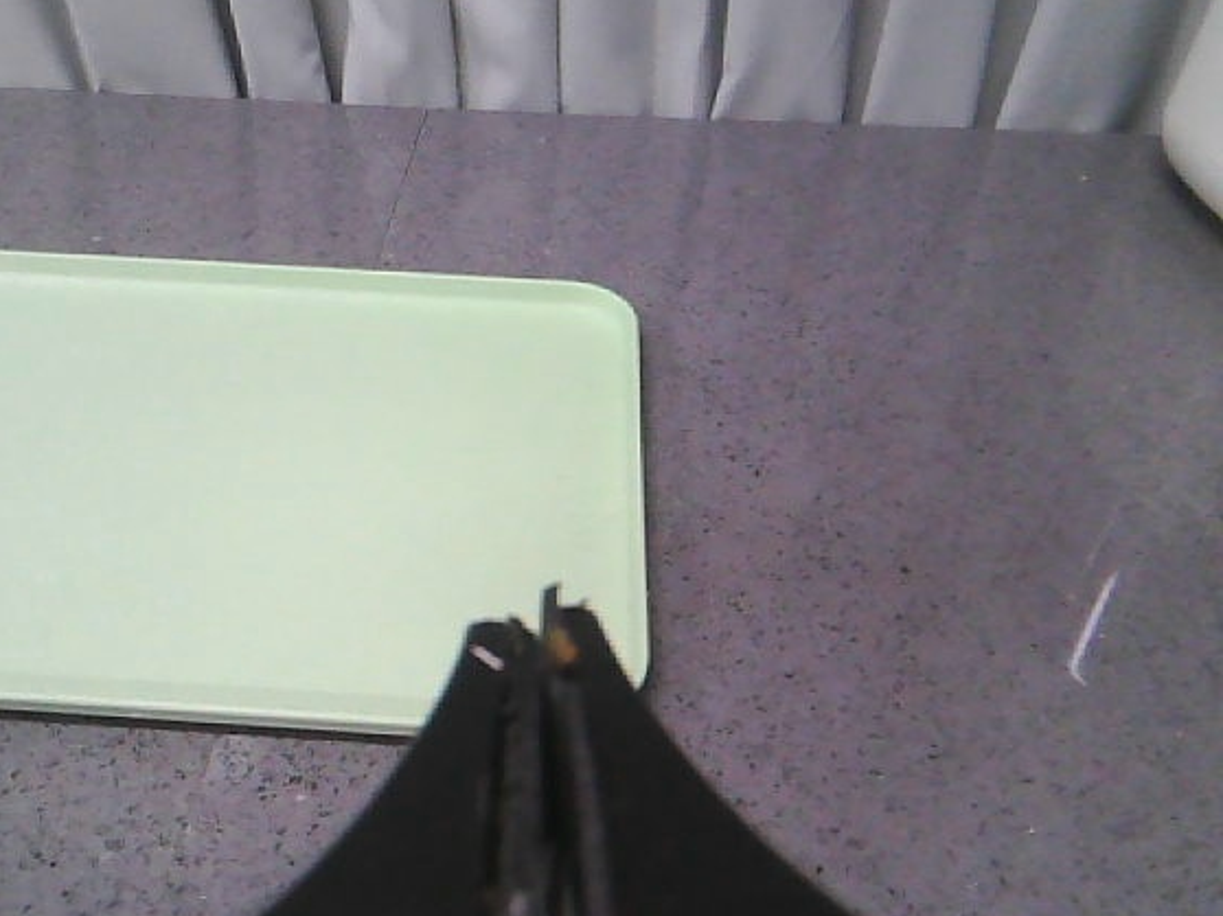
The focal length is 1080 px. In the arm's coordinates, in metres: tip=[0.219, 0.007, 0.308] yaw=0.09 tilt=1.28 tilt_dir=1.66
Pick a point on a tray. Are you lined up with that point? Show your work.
Tray: pixel (130, 485)
Going straight down, the gripper lands: below the image
Gap right in the image ≈ -0.160 m
Gap up in the image ≈ 0.250 m
Image right, in the arm's axes = (cos(yaw), sin(yaw)) = (cos(0.09), sin(0.09)) = (0.996, 0.090)
Image up, in the arm's axes = (-sin(yaw), cos(yaw)) = (-0.090, 0.996)
Move = gap right · image right + gap up · image up = -0.160 · (0.996, 0.090) + 0.250 · (-0.090, 0.996) = (-0.182, 0.235) m
New position = tip + move = (0.219, 0.007) + (-0.182, 0.235) = (0.037, 0.242) m
Distance to move = √((-0.182)² + 0.235²) = 0.297 m
Lined up (within 0.02 m)? 0.297 ≥ 0.02, so no
